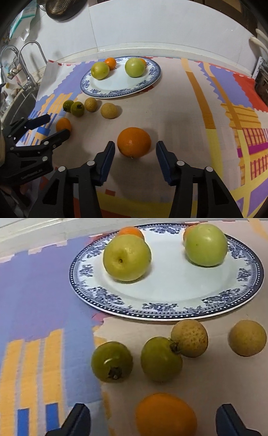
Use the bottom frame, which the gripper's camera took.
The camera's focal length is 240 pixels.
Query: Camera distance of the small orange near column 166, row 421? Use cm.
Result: About 11.1 centimeters.
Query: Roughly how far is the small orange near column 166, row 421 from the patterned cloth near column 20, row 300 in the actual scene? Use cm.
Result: About 21.7 centimeters.
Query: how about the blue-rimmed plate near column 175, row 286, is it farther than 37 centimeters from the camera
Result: No.
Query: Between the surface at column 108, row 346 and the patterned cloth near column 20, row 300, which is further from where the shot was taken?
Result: The patterned cloth near column 20, row 300.
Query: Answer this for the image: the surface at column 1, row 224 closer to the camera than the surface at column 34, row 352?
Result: No.
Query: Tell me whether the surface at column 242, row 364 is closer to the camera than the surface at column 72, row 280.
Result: Yes.
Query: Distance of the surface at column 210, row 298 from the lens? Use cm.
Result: About 20.3 centimeters.
